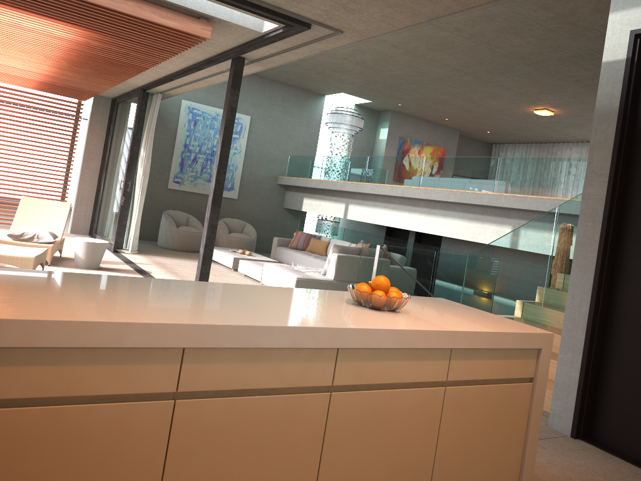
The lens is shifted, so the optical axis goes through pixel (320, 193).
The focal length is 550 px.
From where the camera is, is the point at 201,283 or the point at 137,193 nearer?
the point at 201,283

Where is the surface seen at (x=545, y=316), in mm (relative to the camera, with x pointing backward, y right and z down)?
(-5692, 2316, 1260)

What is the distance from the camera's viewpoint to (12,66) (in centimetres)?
868

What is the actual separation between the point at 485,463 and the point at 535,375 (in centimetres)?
50

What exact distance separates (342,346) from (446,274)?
6.42m

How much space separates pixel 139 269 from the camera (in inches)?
326

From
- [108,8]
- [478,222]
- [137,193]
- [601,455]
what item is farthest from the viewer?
[137,193]

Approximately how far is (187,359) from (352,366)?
0.68 meters

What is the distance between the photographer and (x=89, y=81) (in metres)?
8.87

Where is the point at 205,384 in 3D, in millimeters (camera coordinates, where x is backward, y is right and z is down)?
(-1851, -384, 638)

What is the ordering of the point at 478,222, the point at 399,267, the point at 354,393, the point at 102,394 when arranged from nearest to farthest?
the point at 102,394 → the point at 354,393 → the point at 399,267 → the point at 478,222

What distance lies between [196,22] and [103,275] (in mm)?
3440

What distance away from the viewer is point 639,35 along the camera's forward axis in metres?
4.01

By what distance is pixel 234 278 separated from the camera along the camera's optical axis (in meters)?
8.92

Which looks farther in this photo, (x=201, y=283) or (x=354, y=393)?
(x=201, y=283)

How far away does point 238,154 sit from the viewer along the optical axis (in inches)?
528

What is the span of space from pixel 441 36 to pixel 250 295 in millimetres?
7238

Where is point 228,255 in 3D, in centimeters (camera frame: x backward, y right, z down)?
(-989, -165, 110)

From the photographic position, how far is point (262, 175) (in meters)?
13.8

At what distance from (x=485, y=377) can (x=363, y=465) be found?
28.7 inches

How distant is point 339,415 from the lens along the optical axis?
2149 millimetres

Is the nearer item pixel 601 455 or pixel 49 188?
pixel 601 455

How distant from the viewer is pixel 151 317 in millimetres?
1789
